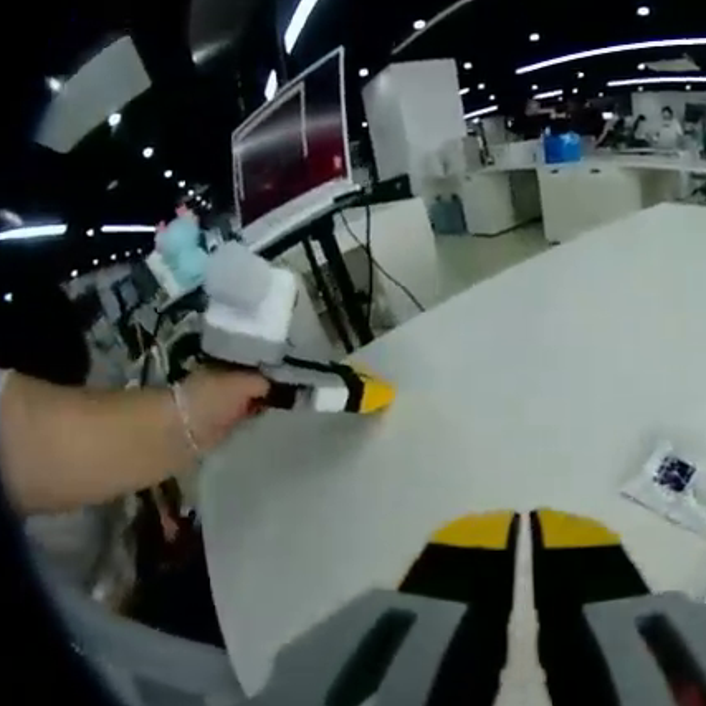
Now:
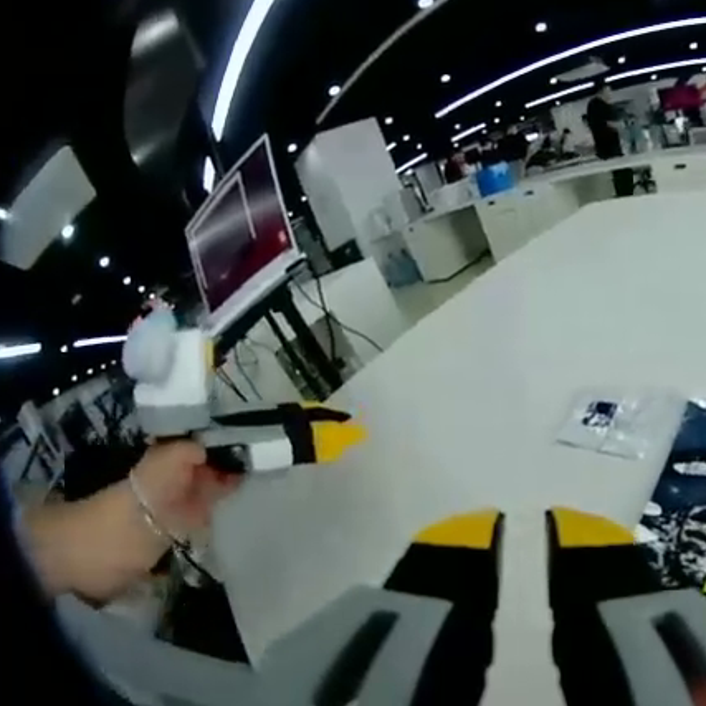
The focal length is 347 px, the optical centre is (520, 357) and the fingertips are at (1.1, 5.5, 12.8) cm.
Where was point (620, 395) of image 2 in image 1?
[697, 456]
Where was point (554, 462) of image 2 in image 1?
[615, 512]
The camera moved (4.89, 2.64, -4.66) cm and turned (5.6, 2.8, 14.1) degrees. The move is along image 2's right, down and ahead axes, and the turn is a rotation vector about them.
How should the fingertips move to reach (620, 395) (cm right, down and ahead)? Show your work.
Match in image 1: (697, 456)
Lens distortion: too large to triangulate
Depth ≈ 25.1 cm
Right of the camera ≈ 7.5 cm
Down from the camera ≈ 2.9 cm
Offset = (right, down, depth) - fingertips = (7.5, 2.9, 25.1) - (1.1, 5.5, 12.8) = (6.4, -2.6, 12.3) cm
If I closed now, would that point be between the fingertips? no
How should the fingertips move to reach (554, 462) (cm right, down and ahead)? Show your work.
Match in image 1: (615, 512)
Lens distortion: too large to triangulate
Depth ≈ 22.1 cm
Right of the camera ≈ 2.3 cm
Down from the camera ≈ 6.9 cm
Offset = (right, down, depth) - fingertips = (2.3, 6.9, 22.1) - (1.1, 5.5, 12.8) = (1.2, 1.4, 9.3) cm
If I closed now, would that point be between the fingertips? no
